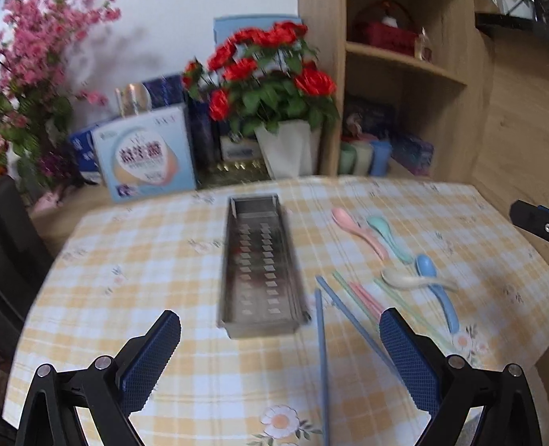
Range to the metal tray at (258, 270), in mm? 376 millimeters.
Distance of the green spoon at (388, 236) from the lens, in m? 0.428 meters.
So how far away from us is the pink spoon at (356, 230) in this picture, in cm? 44.2 centimeters.
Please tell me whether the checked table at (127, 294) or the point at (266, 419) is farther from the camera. The checked table at (127, 294).
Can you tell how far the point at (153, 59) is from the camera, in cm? 65.3 centimeters.
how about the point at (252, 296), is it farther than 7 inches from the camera Yes.
